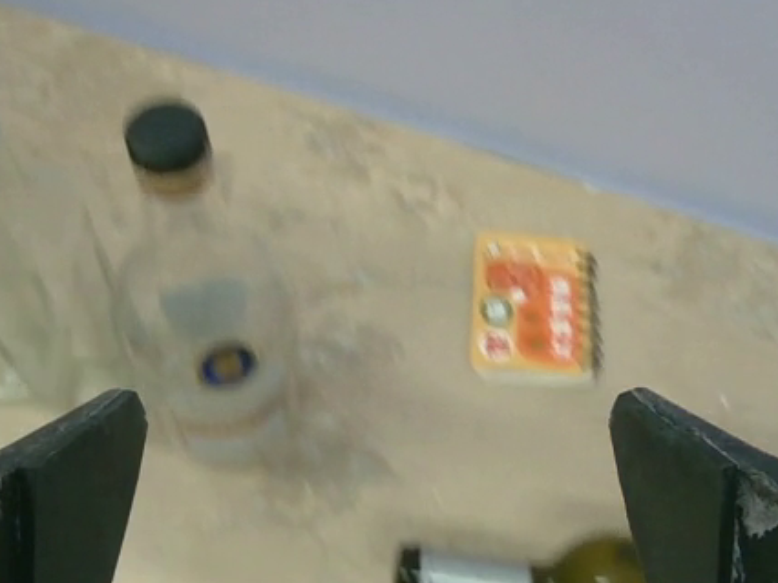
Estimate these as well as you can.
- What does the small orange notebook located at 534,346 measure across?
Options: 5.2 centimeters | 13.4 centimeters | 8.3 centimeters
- 8.3 centimeters
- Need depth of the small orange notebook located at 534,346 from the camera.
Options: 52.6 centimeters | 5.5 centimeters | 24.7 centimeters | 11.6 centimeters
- 52.6 centimeters
